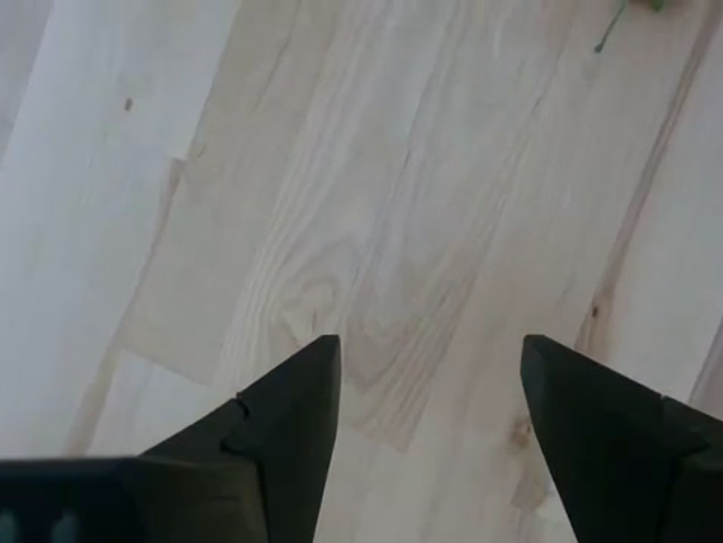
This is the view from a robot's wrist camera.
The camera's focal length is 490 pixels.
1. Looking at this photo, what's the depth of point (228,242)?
0.222 metres
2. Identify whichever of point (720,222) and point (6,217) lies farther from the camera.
point (6,217)
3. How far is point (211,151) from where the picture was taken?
0.224 metres
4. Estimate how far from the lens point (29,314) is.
0.245 metres
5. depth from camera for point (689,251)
0.180 metres
